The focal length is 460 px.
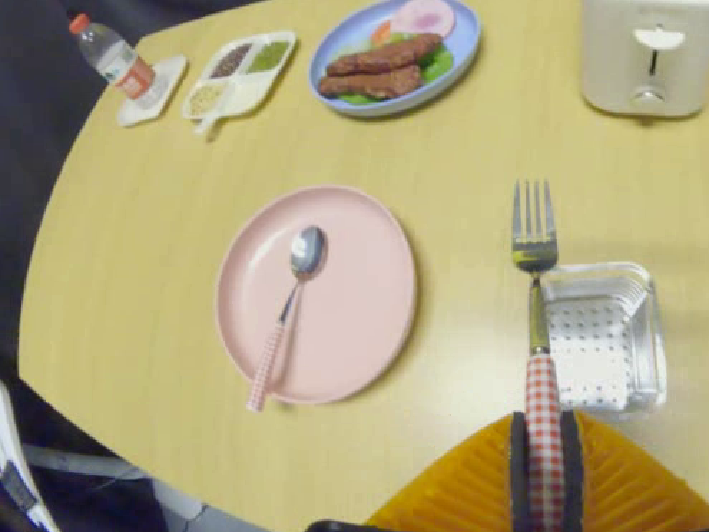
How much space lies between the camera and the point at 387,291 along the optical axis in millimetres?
390

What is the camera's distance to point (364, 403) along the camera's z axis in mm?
371

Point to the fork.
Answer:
(536, 293)

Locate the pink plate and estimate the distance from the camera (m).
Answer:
(357, 293), 0.403 m

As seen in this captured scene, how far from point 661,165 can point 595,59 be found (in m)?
0.126

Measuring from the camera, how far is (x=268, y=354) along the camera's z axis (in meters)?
0.400

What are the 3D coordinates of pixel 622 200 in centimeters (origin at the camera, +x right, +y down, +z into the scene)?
(22.1, -6.3, 33.4)

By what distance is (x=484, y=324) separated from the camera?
0.350 metres

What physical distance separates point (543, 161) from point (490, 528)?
0.374 m

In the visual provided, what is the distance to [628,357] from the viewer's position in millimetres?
279

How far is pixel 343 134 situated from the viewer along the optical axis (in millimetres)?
487

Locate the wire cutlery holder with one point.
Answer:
(608, 337)

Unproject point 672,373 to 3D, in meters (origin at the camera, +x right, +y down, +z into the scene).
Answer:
(0.217, 0.098, 0.267)

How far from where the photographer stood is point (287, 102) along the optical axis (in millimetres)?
545

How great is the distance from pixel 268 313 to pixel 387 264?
0.428 feet

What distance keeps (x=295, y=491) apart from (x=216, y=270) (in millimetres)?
259

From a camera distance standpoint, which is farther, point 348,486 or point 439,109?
point 439,109

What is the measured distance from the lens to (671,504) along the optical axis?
0.072 m

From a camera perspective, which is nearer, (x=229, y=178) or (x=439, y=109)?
(x=439, y=109)

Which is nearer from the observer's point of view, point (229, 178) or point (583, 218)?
point (583, 218)
